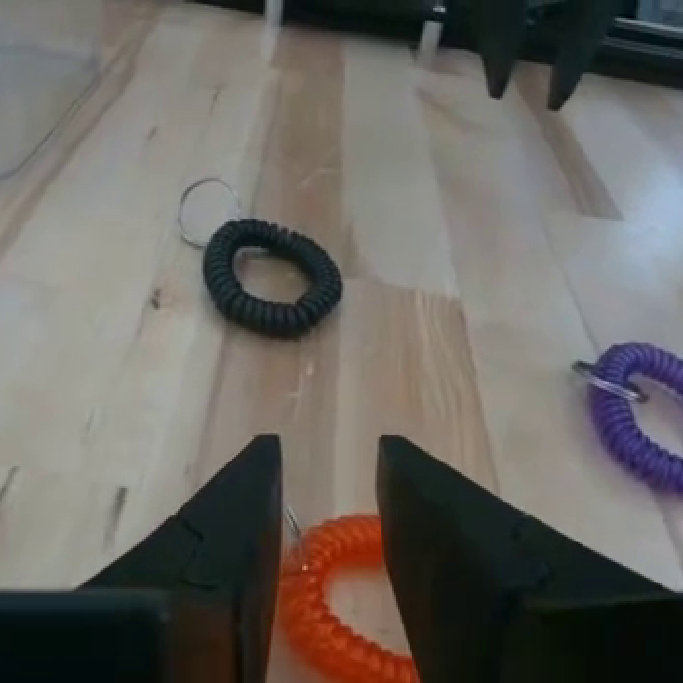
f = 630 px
Does the purple spring keychain at (676, 475) lie closer than 11 inches to the tips of the claw? Answer in JSON. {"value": true}
How far off is the black coil at (274, 319) from the hand's fingertips (inches)? Answer in JSON. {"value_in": 3.4}
how do i move the hand so it points straight at the orange-red coil at (342, 545), left/right and up/down
[inches] Answer in JSON. Count left and up as positive. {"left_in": -0.2, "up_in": -1.2}
